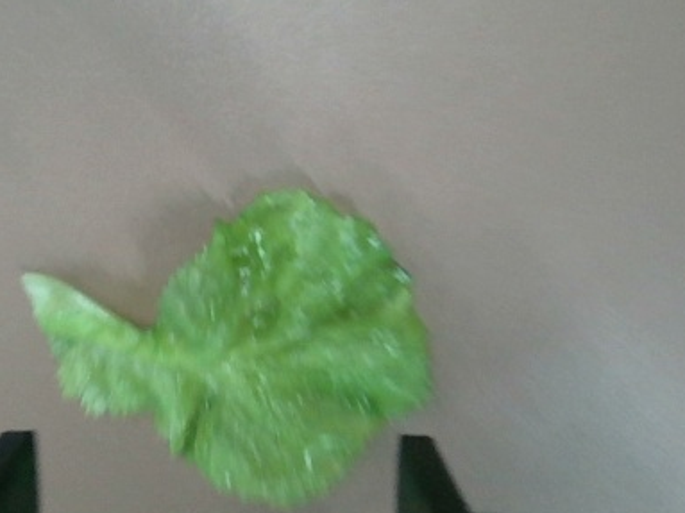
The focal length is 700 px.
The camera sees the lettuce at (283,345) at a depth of 28.7 cm.
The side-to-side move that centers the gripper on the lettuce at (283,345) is 2.0 cm right.
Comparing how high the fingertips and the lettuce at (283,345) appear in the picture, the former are lower.
